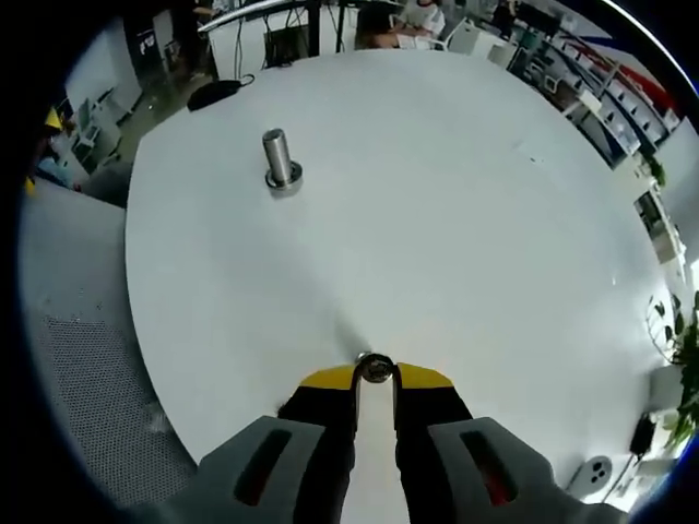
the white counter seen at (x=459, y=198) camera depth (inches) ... 9.0
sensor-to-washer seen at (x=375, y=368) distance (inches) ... 4.5
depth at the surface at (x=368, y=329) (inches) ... 6.7
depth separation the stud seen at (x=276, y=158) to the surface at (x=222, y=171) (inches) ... 1.8
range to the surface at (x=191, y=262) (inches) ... 6.8
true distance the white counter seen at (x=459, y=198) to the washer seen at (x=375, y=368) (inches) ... 7.7
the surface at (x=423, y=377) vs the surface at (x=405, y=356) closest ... surface at (x=423, y=377)
